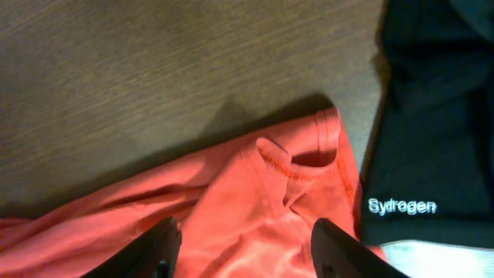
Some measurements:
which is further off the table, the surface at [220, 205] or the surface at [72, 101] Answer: the surface at [220, 205]
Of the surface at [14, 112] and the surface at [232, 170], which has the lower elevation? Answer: the surface at [14, 112]
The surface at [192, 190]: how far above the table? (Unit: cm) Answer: ~1.5 centimetres
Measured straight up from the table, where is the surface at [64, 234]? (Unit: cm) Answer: ~3.1 centimetres
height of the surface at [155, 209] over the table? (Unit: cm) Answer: ~2.2 centimetres
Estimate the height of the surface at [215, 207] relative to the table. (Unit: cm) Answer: ~2.8 centimetres
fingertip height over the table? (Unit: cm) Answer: ~10.4 centimetres
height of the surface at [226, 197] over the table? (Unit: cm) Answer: ~2.7 centimetres
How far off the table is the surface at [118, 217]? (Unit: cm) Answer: ~2.5 centimetres
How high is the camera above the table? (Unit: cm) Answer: ~18.0 centimetres
